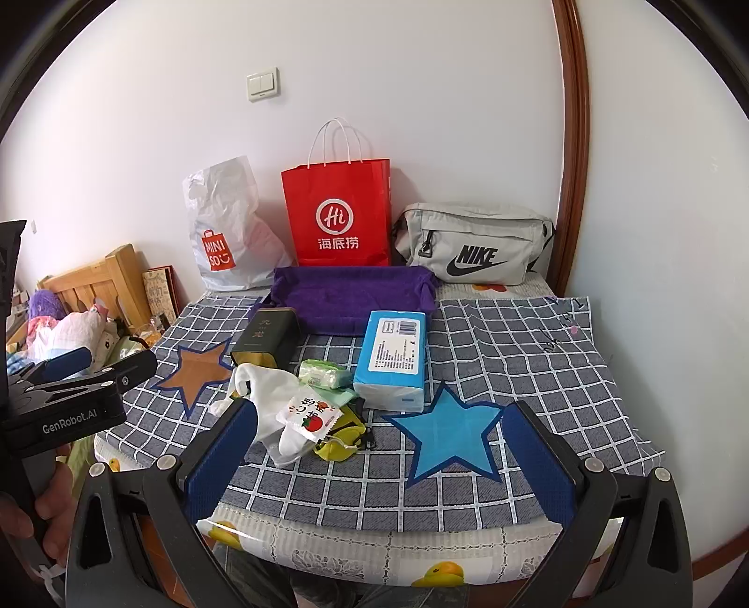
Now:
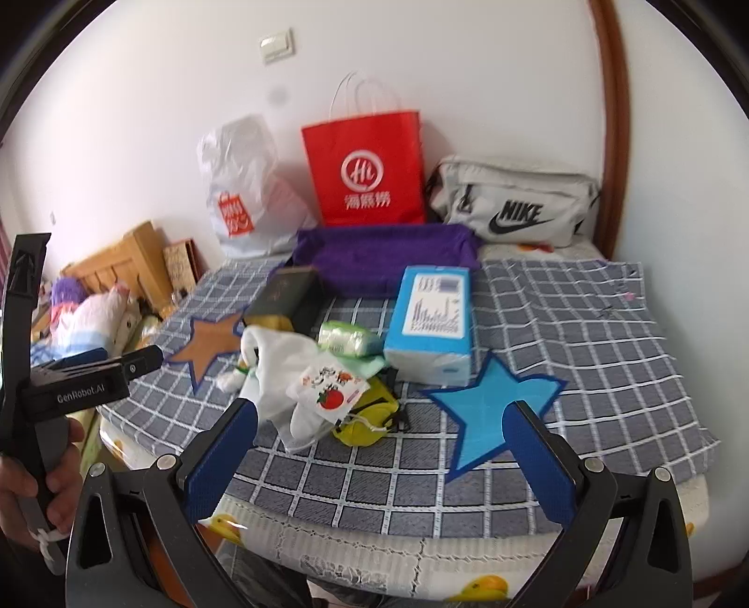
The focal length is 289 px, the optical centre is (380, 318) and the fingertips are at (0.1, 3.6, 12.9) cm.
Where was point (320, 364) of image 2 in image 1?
[302, 395]
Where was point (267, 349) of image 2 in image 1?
[258, 383]
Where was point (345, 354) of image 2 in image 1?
[322, 386]
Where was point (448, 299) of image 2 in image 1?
[406, 340]
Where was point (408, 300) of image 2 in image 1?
[373, 341]
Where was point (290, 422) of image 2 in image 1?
[279, 442]
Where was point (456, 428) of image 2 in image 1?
[412, 446]
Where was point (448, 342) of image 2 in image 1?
[405, 377]
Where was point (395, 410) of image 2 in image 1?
[363, 432]
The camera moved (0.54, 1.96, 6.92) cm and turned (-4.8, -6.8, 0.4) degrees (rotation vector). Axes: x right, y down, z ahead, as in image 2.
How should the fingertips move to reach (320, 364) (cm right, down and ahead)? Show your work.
Same point in image 1: (302, 395)
Lens distortion: too large to triangulate
Estimated depth ≈ 28.1 cm
Right of the camera = (x - centre x) · depth / focal length = (320 - 380) · 28.1 / 289 = -5.8 cm
Down from the camera = (y - centre y) · depth / focal length = (364 - 318) · 28.1 / 289 = 4.5 cm
From the fingertips = (right, down, depth) - fingertips = (-5.8, 4.5, 28.1) - (0.1, 3.6, 12.9) = (-5.9, 0.9, 15.2) cm
Between the fingers? no
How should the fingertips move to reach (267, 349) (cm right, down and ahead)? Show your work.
Same point in image 1: (258, 383)
Lens distortion: too large to triangulate
Estimated depth ≈ 27.3 cm
Right of the camera ≈ -11.4 cm
Down from the camera ≈ 3.1 cm
From the fingertips = (right, down, depth) - fingertips = (-11.4, 3.1, 27.3) - (0.1, 3.6, 12.9) = (-11.5, -0.5, 14.4) cm
Between the fingers? no
